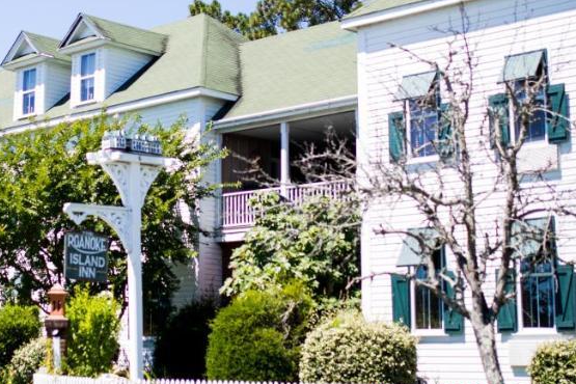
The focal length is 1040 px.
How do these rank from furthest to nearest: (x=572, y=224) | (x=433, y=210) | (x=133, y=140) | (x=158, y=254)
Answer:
(x=158, y=254), (x=572, y=224), (x=133, y=140), (x=433, y=210)

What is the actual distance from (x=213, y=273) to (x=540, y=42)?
441 inches

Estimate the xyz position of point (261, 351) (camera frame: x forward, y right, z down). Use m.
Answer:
(19.59, -0.52, 2.94)

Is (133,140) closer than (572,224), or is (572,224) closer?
(133,140)

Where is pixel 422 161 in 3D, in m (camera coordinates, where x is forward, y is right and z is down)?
(21.59, 2.70, -0.63)

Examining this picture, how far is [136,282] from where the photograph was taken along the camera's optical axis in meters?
15.9

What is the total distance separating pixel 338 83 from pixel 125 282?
23.4 feet

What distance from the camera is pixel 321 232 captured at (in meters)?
23.2

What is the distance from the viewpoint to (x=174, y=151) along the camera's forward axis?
26037 mm

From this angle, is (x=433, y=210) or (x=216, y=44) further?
(x=216, y=44)

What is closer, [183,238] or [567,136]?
[567,136]

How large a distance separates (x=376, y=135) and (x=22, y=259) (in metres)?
9.87

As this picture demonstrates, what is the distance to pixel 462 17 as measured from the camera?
20.2 m

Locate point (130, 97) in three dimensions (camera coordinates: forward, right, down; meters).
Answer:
(29.40, -4.49, -2.70)

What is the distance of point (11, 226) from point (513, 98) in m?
13.9

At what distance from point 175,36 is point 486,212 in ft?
47.1

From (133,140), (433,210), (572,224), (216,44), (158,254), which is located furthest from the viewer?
(216,44)

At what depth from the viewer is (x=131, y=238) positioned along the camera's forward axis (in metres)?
16.0

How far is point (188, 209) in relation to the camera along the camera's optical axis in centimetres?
2667

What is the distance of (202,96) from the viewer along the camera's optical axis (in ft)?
90.6

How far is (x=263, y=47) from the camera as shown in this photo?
30733mm

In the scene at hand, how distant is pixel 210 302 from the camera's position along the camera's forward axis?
85.7ft

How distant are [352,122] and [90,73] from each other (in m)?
8.85
